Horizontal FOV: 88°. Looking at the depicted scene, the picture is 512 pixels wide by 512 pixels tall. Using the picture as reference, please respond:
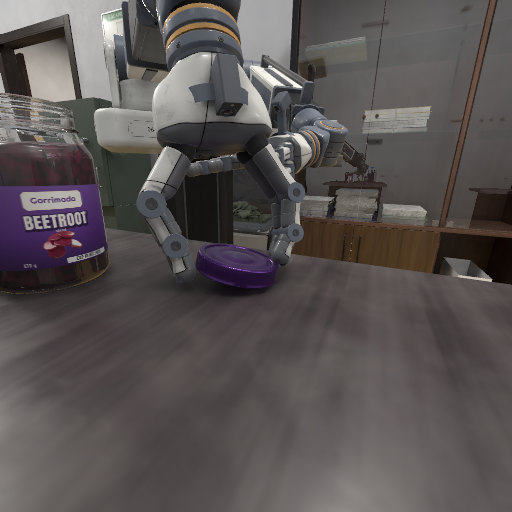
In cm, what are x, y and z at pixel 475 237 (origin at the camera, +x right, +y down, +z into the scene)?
(137.8, -11.6, 167.1)

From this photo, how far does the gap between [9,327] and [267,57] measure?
0.855 meters

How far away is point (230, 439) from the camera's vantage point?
0.302 feet

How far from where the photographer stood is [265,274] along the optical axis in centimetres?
20.3

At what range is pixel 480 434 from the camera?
0.096 meters

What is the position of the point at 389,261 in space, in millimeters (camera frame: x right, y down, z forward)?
(750, 31, 1495)

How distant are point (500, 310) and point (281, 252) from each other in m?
0.158

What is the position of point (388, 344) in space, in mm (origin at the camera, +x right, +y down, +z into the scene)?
(72, 48, 145)

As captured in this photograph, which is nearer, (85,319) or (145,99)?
(85,319)

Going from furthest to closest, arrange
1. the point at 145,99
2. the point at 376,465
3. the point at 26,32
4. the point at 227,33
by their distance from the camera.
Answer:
the point at 26,32 → the point at 145,99 → the point at 227,33 → the point at 376,465

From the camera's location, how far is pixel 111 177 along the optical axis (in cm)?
214.0

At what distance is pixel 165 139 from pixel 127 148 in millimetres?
625

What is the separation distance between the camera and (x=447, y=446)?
9.1 centimetres

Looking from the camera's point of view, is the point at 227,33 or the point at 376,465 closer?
the point at 376,465

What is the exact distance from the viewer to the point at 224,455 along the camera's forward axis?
0.285 feet

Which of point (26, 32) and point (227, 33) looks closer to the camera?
point (227, 33)

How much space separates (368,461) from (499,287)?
0.724ft

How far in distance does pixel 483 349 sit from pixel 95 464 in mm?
183

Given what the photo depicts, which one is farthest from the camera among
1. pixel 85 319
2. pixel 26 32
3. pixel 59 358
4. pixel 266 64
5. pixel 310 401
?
pixel 26 32

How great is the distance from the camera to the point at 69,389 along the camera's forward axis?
0.367ft

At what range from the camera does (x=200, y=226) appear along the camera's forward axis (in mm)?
1039

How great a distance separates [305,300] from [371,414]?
9.6 centimetres

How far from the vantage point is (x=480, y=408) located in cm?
10.6
